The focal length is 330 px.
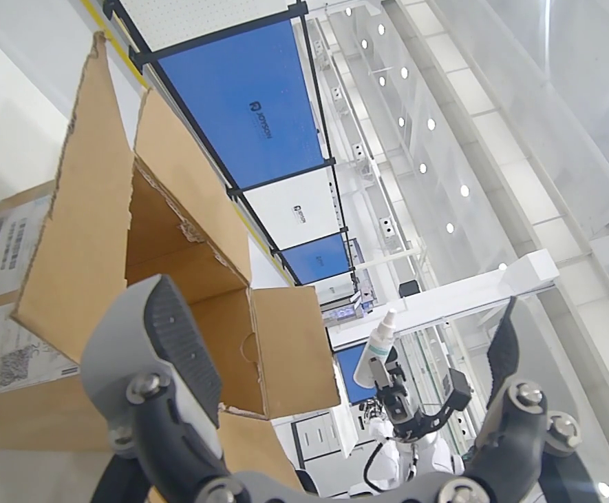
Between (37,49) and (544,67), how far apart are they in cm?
526.4

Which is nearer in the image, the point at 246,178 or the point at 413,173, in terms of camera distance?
the point at 246,178

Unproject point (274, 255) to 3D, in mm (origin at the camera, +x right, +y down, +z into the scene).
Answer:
(-387, 55, 4540)

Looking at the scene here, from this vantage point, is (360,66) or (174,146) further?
(360,66)

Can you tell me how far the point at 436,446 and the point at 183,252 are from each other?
507 millimetres

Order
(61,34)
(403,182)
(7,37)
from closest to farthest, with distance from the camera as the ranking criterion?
1. (7,37)
2. (61,34)
3. (403,182)

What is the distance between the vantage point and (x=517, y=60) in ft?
14.619

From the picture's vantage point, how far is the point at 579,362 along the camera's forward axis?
4136 mm

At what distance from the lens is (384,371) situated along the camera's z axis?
1.615ft

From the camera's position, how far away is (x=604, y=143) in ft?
11.861

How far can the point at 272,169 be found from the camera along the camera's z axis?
3407mm

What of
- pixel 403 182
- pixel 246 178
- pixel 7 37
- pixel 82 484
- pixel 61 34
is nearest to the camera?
pixel 82 484

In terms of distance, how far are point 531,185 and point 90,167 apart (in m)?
5.603

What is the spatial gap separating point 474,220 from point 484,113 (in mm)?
1691

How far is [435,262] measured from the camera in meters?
6.298

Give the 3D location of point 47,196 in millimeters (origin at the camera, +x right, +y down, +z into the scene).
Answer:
(-246, -52, 339)

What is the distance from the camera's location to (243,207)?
3.796m

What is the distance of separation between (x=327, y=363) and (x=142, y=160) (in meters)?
0.399

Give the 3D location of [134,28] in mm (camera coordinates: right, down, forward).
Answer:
(-1038, -1355, 2184)

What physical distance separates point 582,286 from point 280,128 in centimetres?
449.5

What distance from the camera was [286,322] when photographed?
58.2cm

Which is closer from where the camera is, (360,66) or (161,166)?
(161,166)

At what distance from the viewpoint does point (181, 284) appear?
566 millimetres
